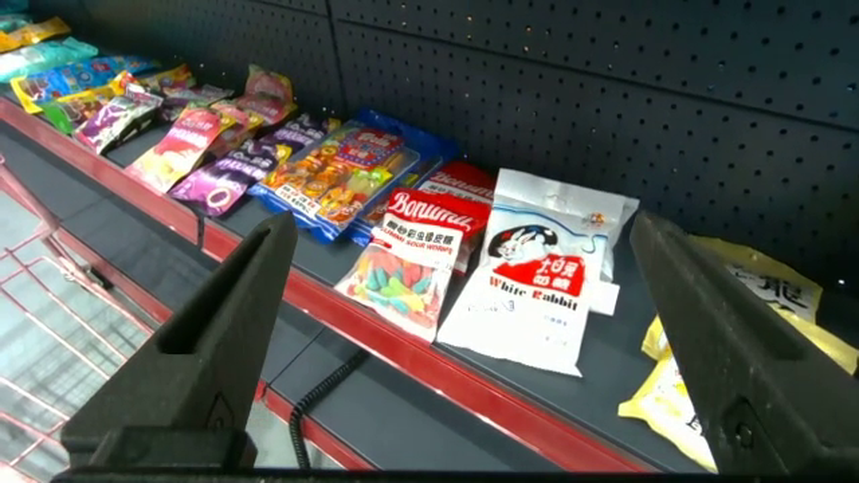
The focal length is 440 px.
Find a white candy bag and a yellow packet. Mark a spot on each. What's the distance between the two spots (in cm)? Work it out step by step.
White candy bag: pixel (534, 289), depth: about 44.0 cm
Yellow packet: pixel (792, 294), depth: about 45.8 cm
Offset across the image: about 27.0 cm
Depth offset = 45.8 - 44.0 = 1.8 cm
Distance = sqrt(offset across the image^2 + depth offset^2) = sqrt(27.0^2 + 1.8^2) = 27.1 cm
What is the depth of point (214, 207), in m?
0.590
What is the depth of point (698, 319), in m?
0.095
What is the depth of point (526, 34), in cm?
49.6
